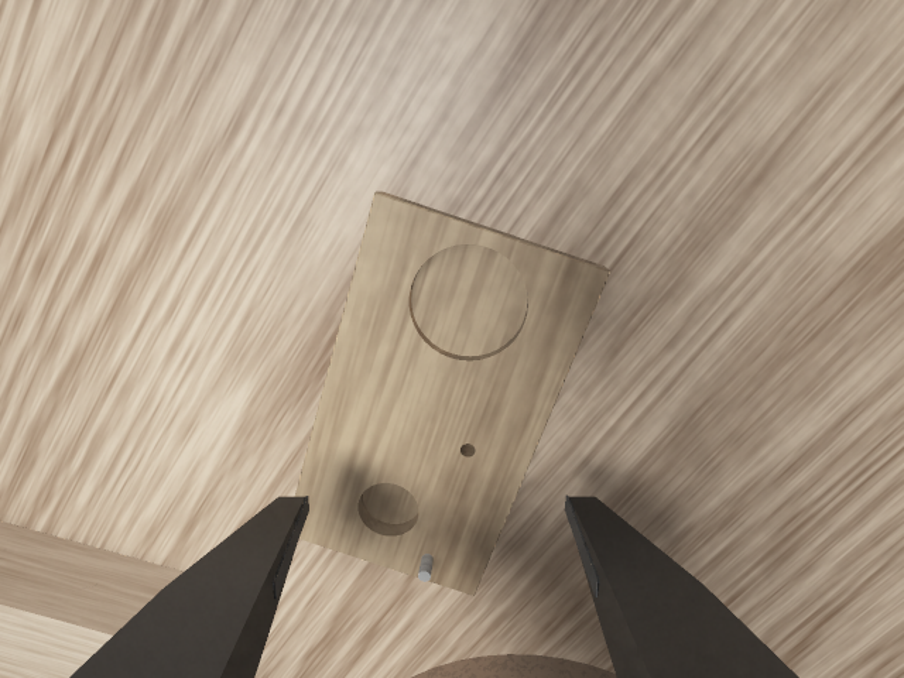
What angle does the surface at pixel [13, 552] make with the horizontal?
~90°
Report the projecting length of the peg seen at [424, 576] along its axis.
~1.0 cm
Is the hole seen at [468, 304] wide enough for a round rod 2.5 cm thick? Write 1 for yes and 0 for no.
1
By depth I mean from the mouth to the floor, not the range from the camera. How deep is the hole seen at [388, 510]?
~0.8 cm
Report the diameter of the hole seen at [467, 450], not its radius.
~0.6 cm
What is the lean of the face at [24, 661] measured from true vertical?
~90°
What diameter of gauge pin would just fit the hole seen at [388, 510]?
~2.4 cm
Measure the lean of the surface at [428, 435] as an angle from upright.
~90°
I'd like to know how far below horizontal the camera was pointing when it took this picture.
~72°
